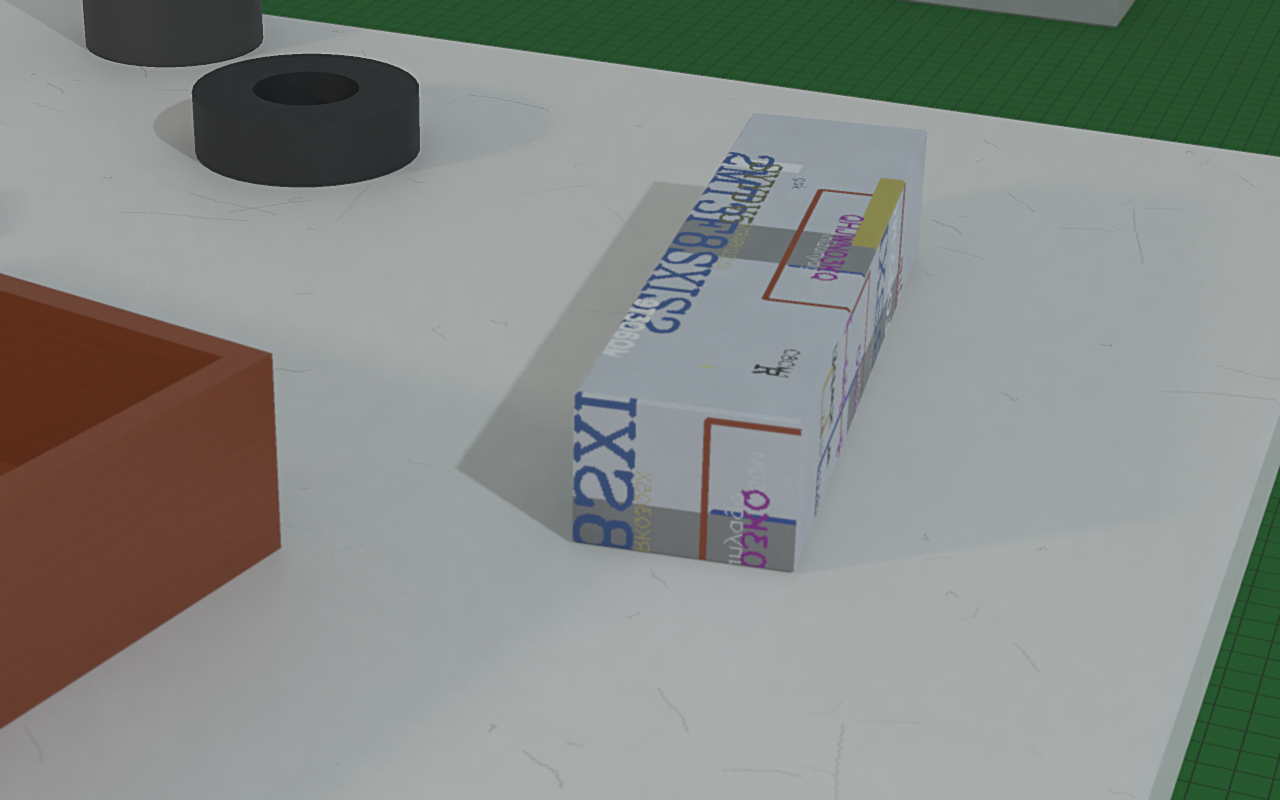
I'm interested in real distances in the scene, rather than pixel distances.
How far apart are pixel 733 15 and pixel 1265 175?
2.728 metres

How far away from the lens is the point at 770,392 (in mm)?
521

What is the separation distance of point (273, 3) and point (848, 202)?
2918 millimetres

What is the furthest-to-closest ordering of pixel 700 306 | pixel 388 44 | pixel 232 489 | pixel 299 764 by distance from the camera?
pixel 388 44 → pixel 700 306 → pixel 232 489 → pixel 299 764

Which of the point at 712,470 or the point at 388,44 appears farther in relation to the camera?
the point at 388,44

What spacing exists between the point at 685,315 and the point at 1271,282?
0.202 metres

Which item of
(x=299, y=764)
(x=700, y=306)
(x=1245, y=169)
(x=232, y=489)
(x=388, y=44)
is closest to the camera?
(x=299, y=764)

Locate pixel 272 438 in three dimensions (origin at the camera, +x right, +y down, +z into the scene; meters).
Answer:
(-0.077, 0.008, 0.517)

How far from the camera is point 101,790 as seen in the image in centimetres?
44.8

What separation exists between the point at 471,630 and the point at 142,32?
1.248ft

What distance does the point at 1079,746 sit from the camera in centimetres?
46.8

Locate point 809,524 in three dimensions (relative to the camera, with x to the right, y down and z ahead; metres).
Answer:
(0.037, 0.027, 0.539)

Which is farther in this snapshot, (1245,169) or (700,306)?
(1245,169)

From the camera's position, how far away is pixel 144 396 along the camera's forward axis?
20.65 inches

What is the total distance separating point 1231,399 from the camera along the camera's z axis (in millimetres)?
608

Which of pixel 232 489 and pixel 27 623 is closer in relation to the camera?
pixel 27 623

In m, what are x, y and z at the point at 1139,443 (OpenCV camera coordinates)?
(0.118, 0.010, 0.585)

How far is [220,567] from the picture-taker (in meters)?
0.512

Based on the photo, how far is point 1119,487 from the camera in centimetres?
56.4

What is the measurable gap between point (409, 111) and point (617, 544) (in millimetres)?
245

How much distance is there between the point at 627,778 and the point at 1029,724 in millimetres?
80

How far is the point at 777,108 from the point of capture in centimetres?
79.8

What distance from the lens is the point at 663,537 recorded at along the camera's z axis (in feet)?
1.732
